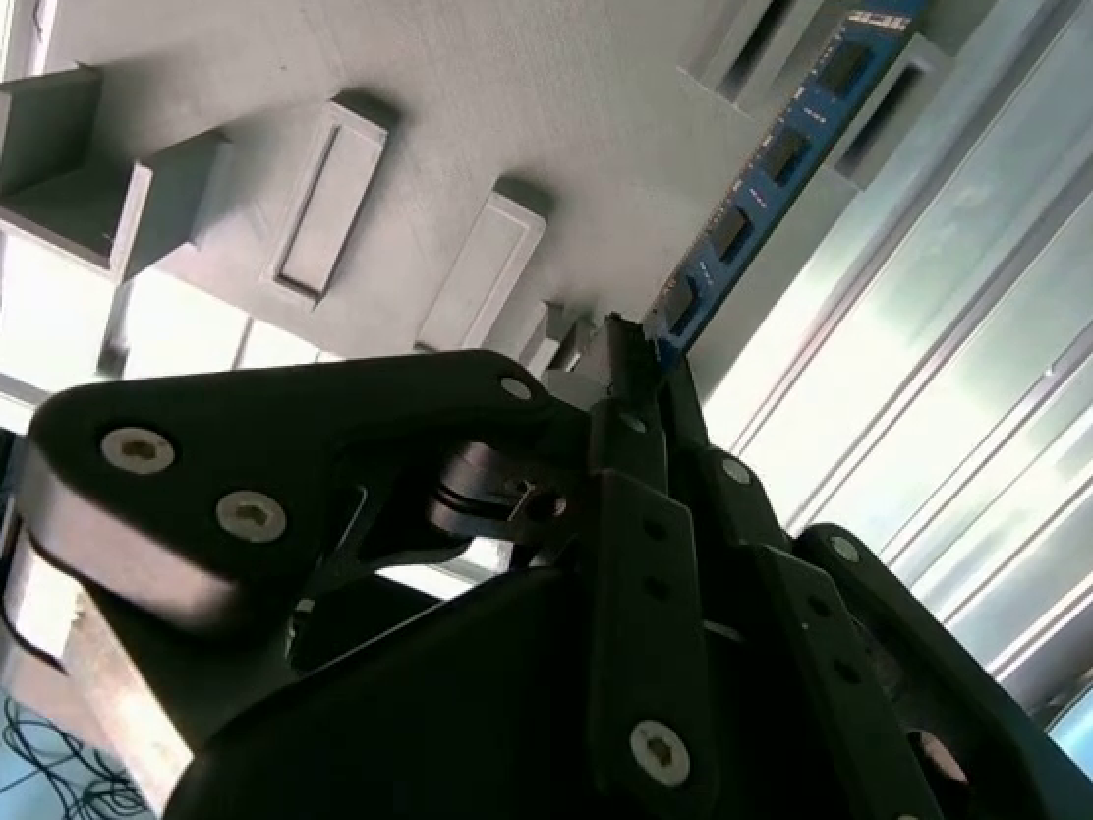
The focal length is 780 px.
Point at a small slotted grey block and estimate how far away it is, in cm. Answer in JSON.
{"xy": [348, 148], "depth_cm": 20.4}
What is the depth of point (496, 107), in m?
0.208
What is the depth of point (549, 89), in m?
0.206
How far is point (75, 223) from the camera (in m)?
0.196
